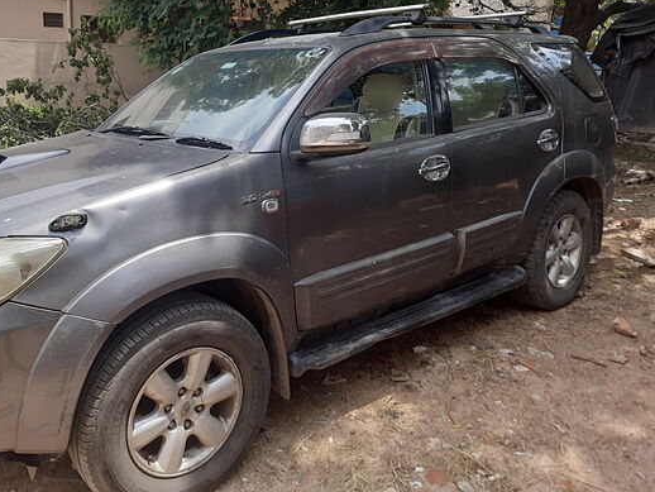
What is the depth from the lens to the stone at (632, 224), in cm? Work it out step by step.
Edges: (619, 223), (642, 223)
Physical span parallel to the image plane ≈ 22.1 cm
Span in the image = 642 - 619 = 23 px
Focal length ≈ 610 px
Distance = focal length × physical span / span in the image = 610 × 22.1 / 23 = 586.1 cm
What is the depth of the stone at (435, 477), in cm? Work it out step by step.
Edges: (424, 478), (449, 478)
Physical span parallel to the image plane ≈ 10.4 cm
Span in the image = 449 - 424 = 25 px
Distance = focal length × physical span / span in the image = 610 × 10.4 / 25 = 253.8 cm
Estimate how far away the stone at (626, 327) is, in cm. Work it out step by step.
Edges: (612, 323), (637, 332)
Physical span parallel to the image plane ≈ 16.8 cm
Span in the image = √((637 - 612)² + (332 - 323)²) = 27 px
Distance = focal length × physical span / span in the image = 610 × 16.8 / 27 = 379.6 cm
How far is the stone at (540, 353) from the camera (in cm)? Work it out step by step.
Edges: (527, 350), (553, 357)
Physical span parallel to the image plane ≈ 15.9 cm
Span in the image = √((553 - 527)² + (357 - 350)²) = 27 px
Distance = focal length × physical span / span in the image = 610 × 15.9 / 27 = 359.2 cm
